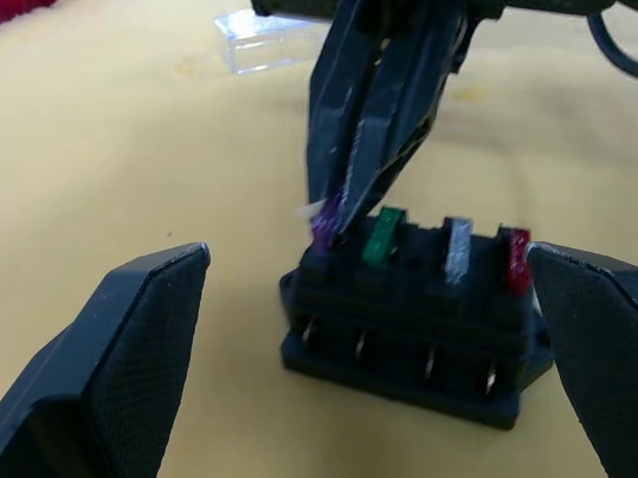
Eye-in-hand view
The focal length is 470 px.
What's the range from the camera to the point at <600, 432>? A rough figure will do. ~7 cm
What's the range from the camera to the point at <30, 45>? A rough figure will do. ~31 cm
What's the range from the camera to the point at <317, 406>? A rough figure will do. ~13 cm
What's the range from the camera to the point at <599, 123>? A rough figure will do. ~22 cm
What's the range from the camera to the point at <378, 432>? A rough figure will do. ~12 cm
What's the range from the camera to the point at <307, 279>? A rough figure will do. ~13 cm
